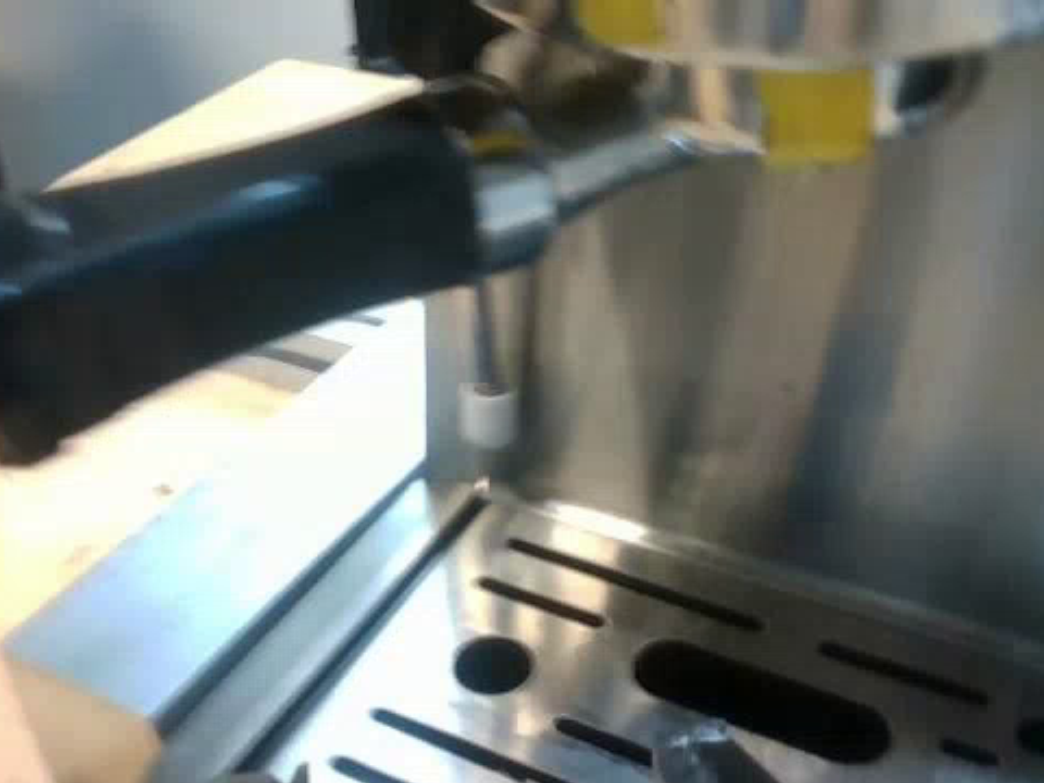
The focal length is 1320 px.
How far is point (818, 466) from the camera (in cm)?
29.4
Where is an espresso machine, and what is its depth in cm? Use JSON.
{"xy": [673, 599], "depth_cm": 31.5}
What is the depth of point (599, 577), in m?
0.32
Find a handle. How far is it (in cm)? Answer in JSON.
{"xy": [79, 299], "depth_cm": 16.6}
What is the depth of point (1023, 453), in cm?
26.8
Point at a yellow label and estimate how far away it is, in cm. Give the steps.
Pixel: (818, 114)
Edges: (766, 117), (873, 117)
Span in the image = 873 - 766 = 107 px
Real span ≈ 1.4 cm
Depth = focal length · real span / span in the image = 1320 · 1.4 / 107 = 17.3 cm
